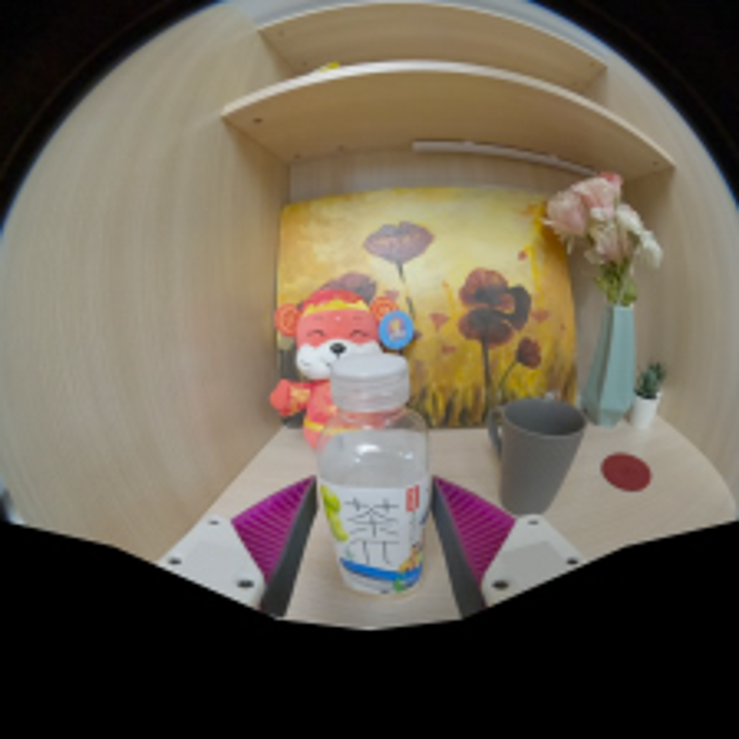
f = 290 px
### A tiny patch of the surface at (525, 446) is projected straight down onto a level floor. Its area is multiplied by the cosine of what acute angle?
81 degrees.

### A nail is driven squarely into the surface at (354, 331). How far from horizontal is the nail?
26 degrees.

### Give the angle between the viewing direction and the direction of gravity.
75 degrees.

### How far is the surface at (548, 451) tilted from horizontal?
80 degrees.

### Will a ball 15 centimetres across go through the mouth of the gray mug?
No.

